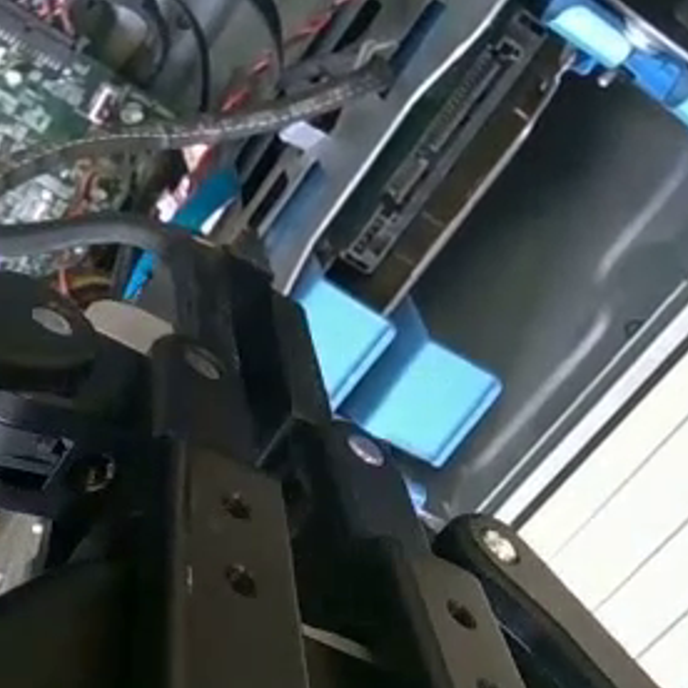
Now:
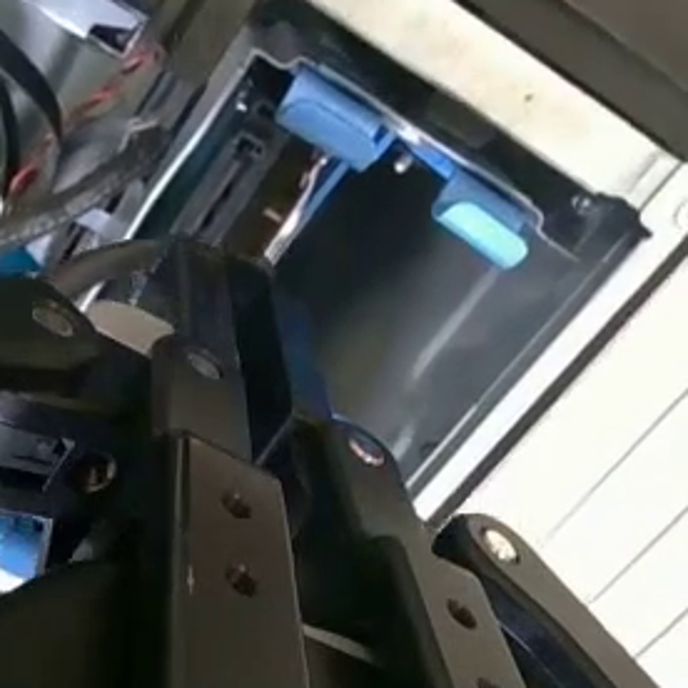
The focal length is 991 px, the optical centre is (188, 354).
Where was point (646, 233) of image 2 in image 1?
out of view
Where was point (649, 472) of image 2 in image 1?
out of view
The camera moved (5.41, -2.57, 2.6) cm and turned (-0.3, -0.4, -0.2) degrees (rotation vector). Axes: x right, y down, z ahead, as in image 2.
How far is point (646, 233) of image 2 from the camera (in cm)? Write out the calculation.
Same point in image 1: out of view, so can't triangulate
Depth by eye ≈ 15.5 cm
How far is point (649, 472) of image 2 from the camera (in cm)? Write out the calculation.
Same point in image 1: out of view, so can't triangulate
Depth by eye ≈ 37.5 cm
